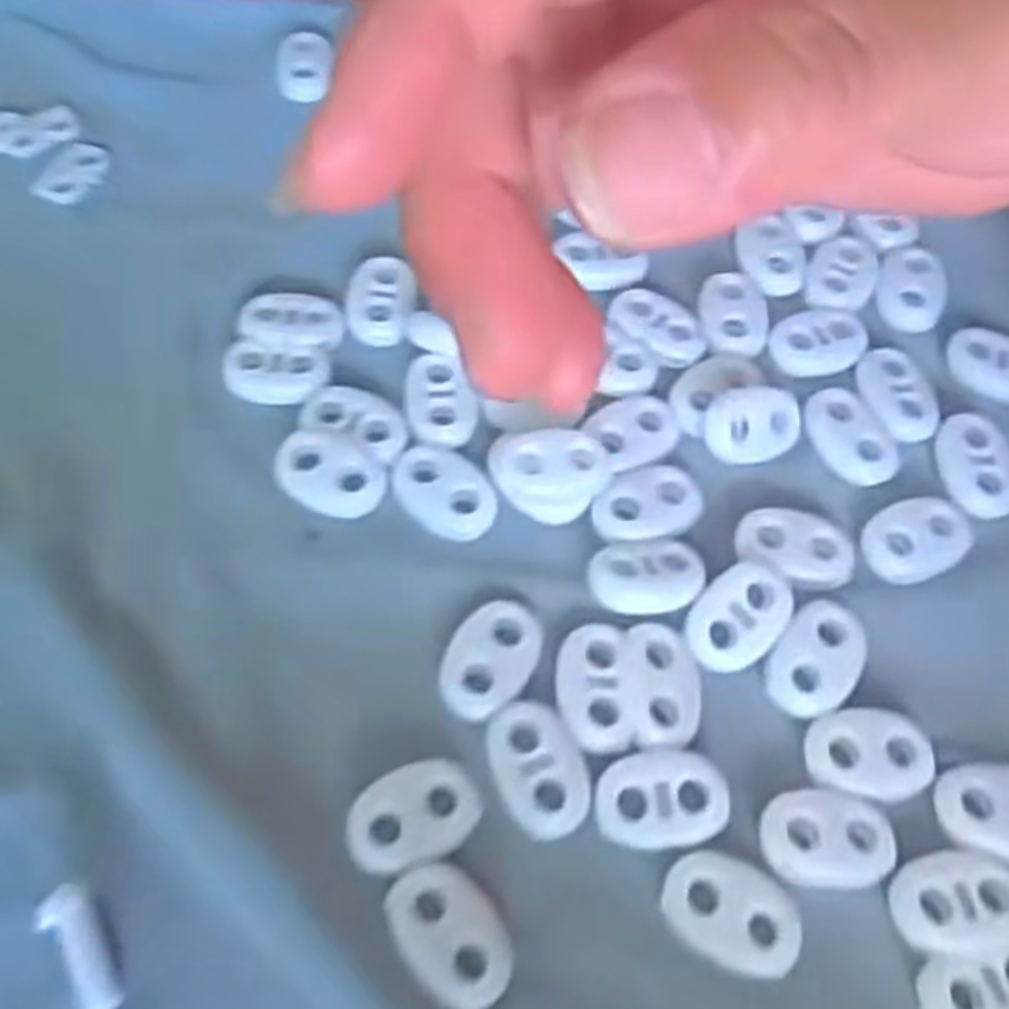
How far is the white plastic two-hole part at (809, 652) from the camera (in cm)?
20.2
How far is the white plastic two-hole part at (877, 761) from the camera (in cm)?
19.3
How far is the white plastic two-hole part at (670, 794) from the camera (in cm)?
18.7
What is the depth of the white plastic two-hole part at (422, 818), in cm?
18.4
